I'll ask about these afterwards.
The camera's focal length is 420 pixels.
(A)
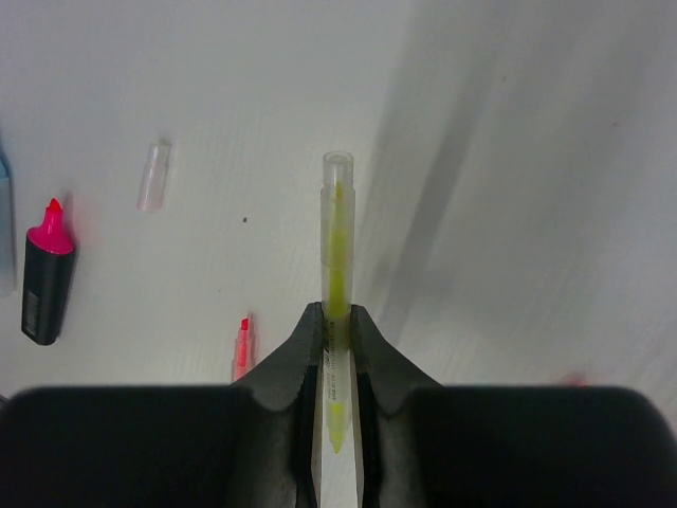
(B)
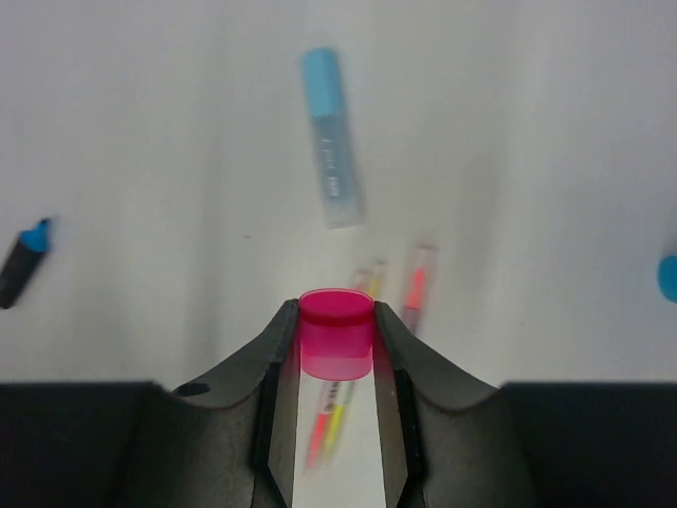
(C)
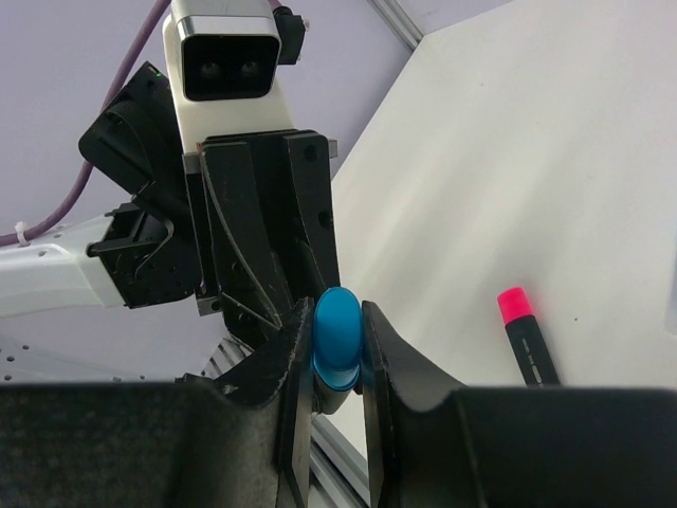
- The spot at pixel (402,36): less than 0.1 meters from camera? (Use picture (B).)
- nope
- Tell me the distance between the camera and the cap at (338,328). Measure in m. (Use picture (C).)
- 0.122 meters
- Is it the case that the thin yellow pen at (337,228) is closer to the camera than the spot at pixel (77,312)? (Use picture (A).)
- yep
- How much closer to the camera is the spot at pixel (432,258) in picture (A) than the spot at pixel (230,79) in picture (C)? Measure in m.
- 0.029 meters
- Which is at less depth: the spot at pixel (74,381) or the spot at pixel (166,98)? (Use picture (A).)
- the spot at pixel (166,98)
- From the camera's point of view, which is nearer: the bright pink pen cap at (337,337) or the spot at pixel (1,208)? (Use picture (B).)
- the bright pink pen cap at (337,337)
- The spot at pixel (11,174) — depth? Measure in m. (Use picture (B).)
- 0.376 meters
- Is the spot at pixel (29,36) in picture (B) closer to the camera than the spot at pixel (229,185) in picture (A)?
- nope
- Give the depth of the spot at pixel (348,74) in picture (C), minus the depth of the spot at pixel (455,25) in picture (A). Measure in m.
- 0.699 meters
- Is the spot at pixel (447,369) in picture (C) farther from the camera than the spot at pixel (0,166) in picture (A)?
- yep
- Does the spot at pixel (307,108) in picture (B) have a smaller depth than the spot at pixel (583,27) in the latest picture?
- yep
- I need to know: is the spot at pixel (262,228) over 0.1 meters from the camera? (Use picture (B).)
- yep
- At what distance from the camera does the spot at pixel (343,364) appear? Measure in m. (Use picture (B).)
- 0.141 meters
